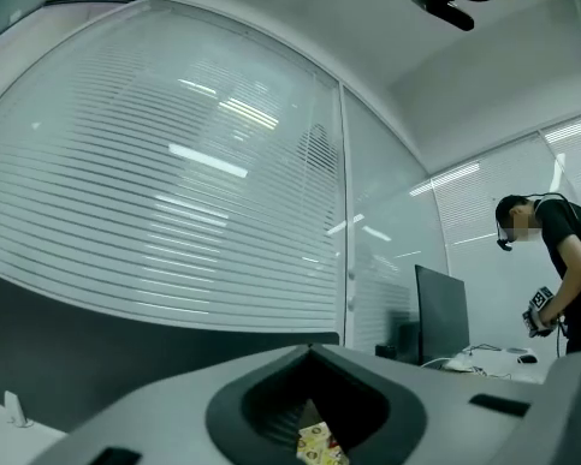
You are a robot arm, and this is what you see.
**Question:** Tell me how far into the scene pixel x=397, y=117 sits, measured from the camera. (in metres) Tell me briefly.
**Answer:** From where the picture was taken, pixel x=397, y=117 is about 1.534 metres away.

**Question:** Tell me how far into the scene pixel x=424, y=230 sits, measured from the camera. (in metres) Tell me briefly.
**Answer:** From where the picture was taken, pixel x=424, y=230 is about 1.016 metres away.

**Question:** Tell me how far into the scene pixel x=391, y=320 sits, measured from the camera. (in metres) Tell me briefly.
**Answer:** From where the picture was taken, pixel x=391, y=320 is about 0.578 metres away.

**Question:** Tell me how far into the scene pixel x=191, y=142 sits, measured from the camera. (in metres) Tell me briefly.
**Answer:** From where the picture was taken, pixel x=191, y=142 is about 0.402 metres away.

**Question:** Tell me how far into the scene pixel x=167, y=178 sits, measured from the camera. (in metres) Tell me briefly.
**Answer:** From where the picture was taken, pixel x=167, y=178 is about 0.349 metres away.

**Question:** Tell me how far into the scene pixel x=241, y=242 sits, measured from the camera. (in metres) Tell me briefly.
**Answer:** From where the picture was taken, pixel x=241, y=242 is about 0.390 metres away.

